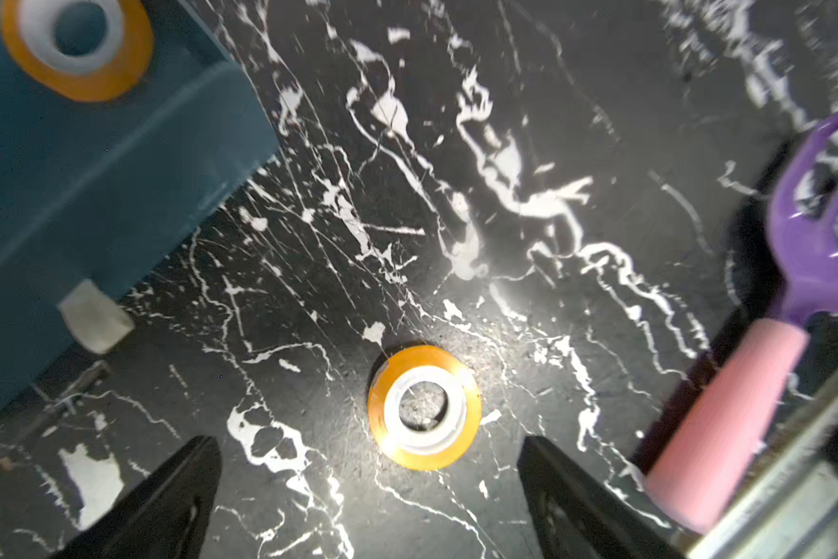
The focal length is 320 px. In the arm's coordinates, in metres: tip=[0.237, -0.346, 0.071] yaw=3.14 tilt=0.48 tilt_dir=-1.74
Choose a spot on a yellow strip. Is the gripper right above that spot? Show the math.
Yellow strip: pixel (425, 355)
Where the gripper would land: (362, 383)
Error right in the image ~ 0.030 m
Error up in the image ~ 0.013 m
Image right, in the arm's axes = (cos(yaw), sin(yaw)) = (cos(3.14), sin(3.14)) = (-1.000, 0.002)
Image up, in the arm's axes = (-sin(yaw), cos(yaw)) = (-0.002, -1.000)
Move = error right * image right + error up * image up = 0.030 * (-1.000, 0.002) + 0.013 * (-0.002, -1.000) = (-0.030, -0.013) m
Target = tip + move = (0.237, -0.346) + (-0.030, -0.013) = (0.207, -0.359) m
Length of the move = sqrt((-0.030)**2 + (-0.013)**2) = 0.033 m
Lined up (within 0.02 m)? 0.033 >= 0.02, so no
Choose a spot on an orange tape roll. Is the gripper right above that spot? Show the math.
Orange tape roll: pixel (418, 449)
Where the gripper would land: (362, 383)
Error right in the image ~ 0.027 m
Error up in the image ~ -0.028 m
Image right, in the arm's axes = (cos(yaw), sin(yaw)) = (cos(3.14), sin(3.14)) = (-1.000, 0.002)
Image up, in the arm's axes = (-sin(yaw), cos(yaw)) = (-0.002, -1.000)
Move = error right * image right + error up * image up = 0.027 * (-1.000, 0.002) + (-0.028) * (-0.002, -1.000) = (-0.027, 0.028) m
Target = tip + move = (0.237, -0.346) + (-0.027, 0.028) = (0.210, -0.318) m
Length of the move = sqrt((-0.027)**2 + 0.028**2) = 0.039 m
Lined up (within 0.02 m)? 0.039 >= 0.02, so no
